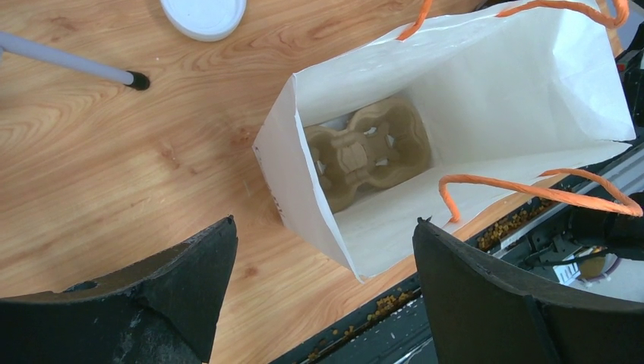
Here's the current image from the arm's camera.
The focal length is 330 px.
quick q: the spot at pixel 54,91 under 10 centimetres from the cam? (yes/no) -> No.
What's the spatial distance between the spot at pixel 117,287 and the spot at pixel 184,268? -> 2.2 centimetres or so.
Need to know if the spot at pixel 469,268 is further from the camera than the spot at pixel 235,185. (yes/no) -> No.
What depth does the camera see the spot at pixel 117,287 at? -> It's 7.1 centimetres away.
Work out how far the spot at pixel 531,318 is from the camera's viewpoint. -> 6.4 centimetres, roughly.
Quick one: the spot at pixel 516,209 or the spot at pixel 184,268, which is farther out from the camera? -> The spot at pixel 516,209 is farther.
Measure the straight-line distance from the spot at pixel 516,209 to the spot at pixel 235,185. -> 45.2 centimetres
